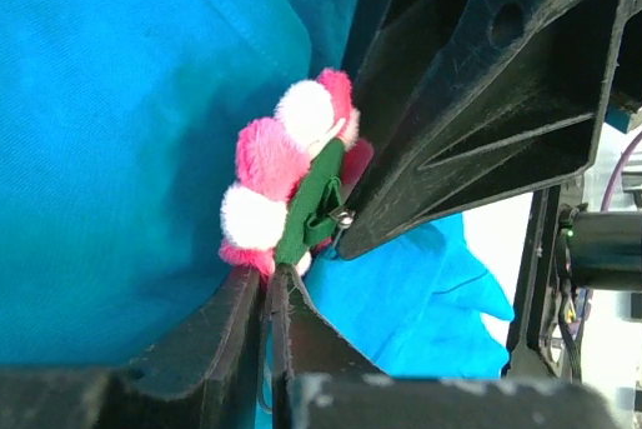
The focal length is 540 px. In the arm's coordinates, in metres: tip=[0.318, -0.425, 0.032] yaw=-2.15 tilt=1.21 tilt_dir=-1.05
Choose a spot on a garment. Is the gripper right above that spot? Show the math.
Garment: pixel (26, 56)
Going straight down, the gripper lands at: (268, 272)
Offset right in the picture ≈ -0.064 m
Offset up in the picture ≈ 0.045 m
Picture right, in the arm's axes = (cos(yaw), sin(yaw)) = (cos(-2.15), sin(-2.15)) = (-0.547, -0.837)
Picture up, in the arm's axes = (-sin(yaw), cos(yaw)) = (0.837, -0.547)
Move = offset right · picture right + offset up · picture up = -0.064 · (-0.547, -0.837) + 0.045 · (0.837, -0.547) = (0.073, 0.029) m
Target = tip + move = (0.318, -0.425) + (0.073, 0.029) = (0.391, -0.396) m
Length of the move = √(0.073² + 0.029²) = 0.079 m
Lined up (within 0.02 m)? 0.079 ≥ 0.02, so no
